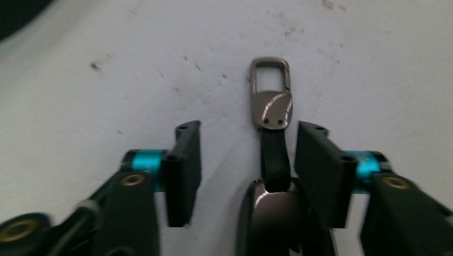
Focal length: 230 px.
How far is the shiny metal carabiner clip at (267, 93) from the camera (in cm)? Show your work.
Actual size: about 2.0 cm
Edges: (252, 95), (289, 92)
Apparent size = sqrt((289 - 252)^2 + (95 - 92)^2) = 37 px
Distance from the camera = focal length * actual size / apparent size = 230 * 2.0 / 37 = 12.4 cm
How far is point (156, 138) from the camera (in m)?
0.123
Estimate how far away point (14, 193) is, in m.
0.115
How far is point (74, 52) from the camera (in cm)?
13.7
